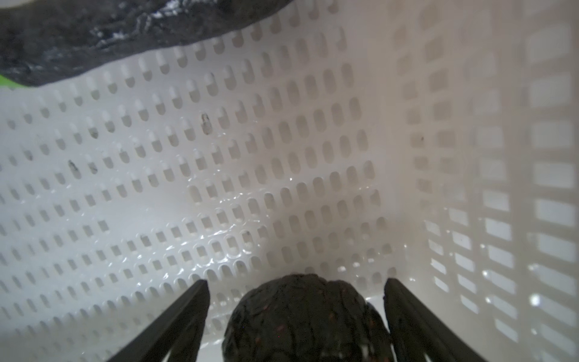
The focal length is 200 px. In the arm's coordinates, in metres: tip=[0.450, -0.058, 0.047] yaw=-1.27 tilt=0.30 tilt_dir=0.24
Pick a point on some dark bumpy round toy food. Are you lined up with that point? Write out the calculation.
Dark bumpy round toy food: at (308, 316)
Where the gripper would land: (294, 291)
Error right in the image ~ 0.005 m
Error up in the image ~ 0.003 m
Image right, in the arm's axes = (cos(yaw), sin(yaw)) = (cos(-1.27), sin(-1.27)) = (0.296, -0.955)
Image up, in the arm's axes = (-sin(yaw), cos(yaw)) = (0.955, 0.296)
Move = error right * image right + error up * image up = 0.005 * (0.296, -0.955) + 0.003 * (0.955, 0.296) = (0.004, -0.004) m
New position = tip + move = (0.450, -0.058) + (0.004, -0.004) = (0.454, -0.062) m
Length of the move = sqrt(0.004**2 + (-0.004)**2) = 0.006 m
Lined up (within 0.02 m)? 0.006 < 0.02, so yes
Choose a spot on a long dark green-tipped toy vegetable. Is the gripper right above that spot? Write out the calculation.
Long dark green-tipped toy vegetable: at (109, 31)
Where the gripper would land: (294, 291)
Error right in the image ~ -0.066 m
Error up in the image ~ 0.100 m
Image right, in the arm's axes = (cos(yaw), sin(yaw)) = (cos(-1.27), sin(-1.27)) = (0.296, -0.955)
Image up, in the arm's axes = (-sin(yaw), cos(yaw)) = (0.955, 0.296)
Move = error right * image right + error up * image up = -0.066 * (0.296, -0.955) + 0.100 * (0.955, 0.296) = (0.076, 0.093) m
New position = tip + move = (0.450, -0.058) + (0.076, 0.093) = (0.526, 0.035) m
Length of the move = sqrt(0.076**2 + 0.093**2) = 0.120 m
Lined up (within 0.02 m)? 0.120 >= 0.02, so no
